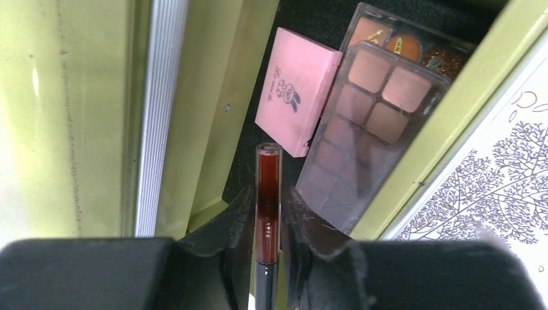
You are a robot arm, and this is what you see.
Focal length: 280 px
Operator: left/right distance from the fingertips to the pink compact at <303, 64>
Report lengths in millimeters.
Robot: Right 20 millimeters
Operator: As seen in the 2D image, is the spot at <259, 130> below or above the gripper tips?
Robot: Above
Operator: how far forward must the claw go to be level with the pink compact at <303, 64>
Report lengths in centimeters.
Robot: 7.4 centimeters
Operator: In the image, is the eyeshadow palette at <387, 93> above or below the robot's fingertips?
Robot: Above
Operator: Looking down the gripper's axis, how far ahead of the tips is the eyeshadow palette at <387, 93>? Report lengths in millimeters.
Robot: 37 millimeters
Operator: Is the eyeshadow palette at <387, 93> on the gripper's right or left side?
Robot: Right
